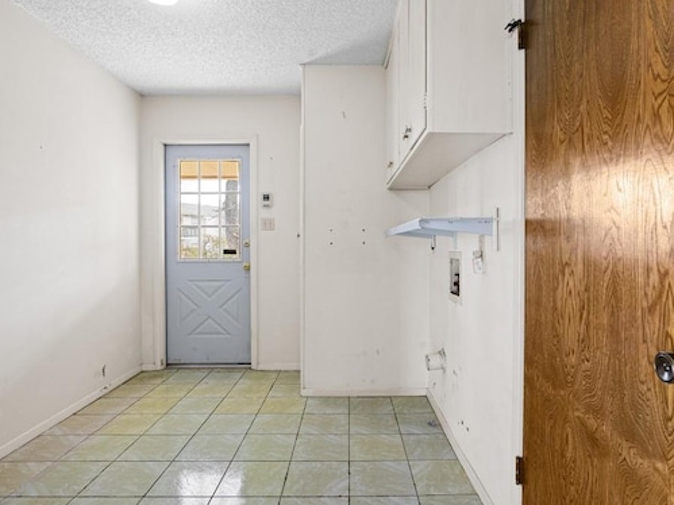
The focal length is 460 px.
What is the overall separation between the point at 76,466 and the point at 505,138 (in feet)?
8.26

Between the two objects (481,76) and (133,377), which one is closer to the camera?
(481,76)

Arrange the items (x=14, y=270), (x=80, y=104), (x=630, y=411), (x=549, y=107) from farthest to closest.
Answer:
(x=80, y=104) > (x=14, y=270) > (x=549, y=107) > (x=630, y=411)

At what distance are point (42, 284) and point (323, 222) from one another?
1.77 m

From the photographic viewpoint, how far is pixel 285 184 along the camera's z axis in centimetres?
401

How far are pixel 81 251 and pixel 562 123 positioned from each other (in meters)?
3.09

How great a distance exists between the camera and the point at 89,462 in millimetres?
2408

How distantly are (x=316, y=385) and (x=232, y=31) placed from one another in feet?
7.93

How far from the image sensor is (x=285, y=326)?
404 centimetres

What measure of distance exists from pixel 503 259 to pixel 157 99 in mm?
3495

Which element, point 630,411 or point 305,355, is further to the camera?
point 305,355

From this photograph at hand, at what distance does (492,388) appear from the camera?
72.3 inches

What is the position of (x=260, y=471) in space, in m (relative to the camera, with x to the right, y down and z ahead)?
(-0.37, 1.05, 2.25)

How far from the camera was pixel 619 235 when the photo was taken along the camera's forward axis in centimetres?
98

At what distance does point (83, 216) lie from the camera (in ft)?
10.6

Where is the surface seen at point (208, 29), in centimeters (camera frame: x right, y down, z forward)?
(-77, -135, 278)

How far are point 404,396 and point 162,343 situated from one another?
7.24 feet

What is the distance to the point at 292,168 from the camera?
13.1ft

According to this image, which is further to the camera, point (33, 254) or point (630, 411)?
point (33, 254)

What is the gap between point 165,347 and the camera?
4.20m

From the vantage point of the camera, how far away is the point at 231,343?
13.8 ft

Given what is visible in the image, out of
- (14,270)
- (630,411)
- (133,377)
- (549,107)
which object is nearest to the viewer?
(630,411)

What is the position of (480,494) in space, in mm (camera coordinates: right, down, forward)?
(616, 1038, 1962)
